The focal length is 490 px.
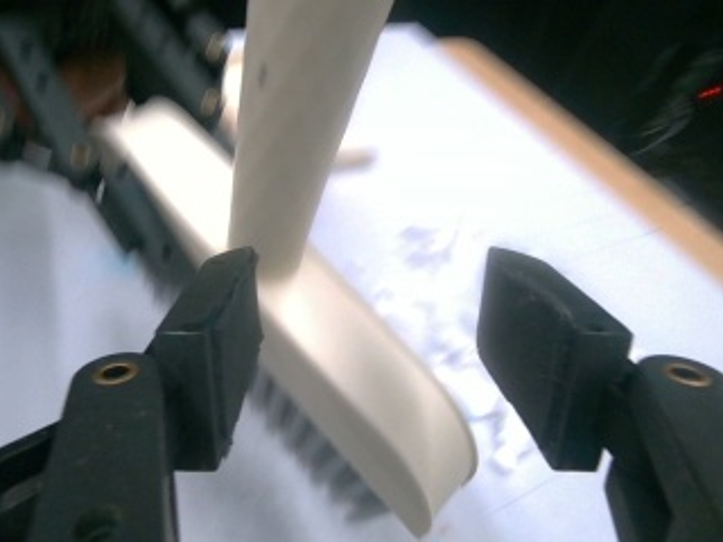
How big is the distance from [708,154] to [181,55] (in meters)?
1.906

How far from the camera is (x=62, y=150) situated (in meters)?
0.167

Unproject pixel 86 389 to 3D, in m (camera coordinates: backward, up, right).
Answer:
(-0.063, -0.016, -0.037)

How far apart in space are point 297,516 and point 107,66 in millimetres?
220

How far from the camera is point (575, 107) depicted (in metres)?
1.476

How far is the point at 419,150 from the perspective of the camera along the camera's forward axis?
0.443m

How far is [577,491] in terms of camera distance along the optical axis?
25.6 centimetres

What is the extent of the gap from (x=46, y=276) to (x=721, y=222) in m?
1.890

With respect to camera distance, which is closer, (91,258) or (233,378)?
(233,378)

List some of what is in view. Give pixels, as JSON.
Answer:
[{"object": "handle", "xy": [292, 147]}]

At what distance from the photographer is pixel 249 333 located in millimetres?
92

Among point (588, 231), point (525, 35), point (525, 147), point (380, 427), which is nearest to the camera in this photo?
point (380, 427)

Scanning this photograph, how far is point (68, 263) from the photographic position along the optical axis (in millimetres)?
284

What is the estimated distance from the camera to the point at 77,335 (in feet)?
0.834

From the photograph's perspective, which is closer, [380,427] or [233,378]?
[233,378]

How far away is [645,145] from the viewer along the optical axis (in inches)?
67.30

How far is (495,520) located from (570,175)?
0.334m

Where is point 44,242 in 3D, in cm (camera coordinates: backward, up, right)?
(-29.0, 1.8, -19.7)
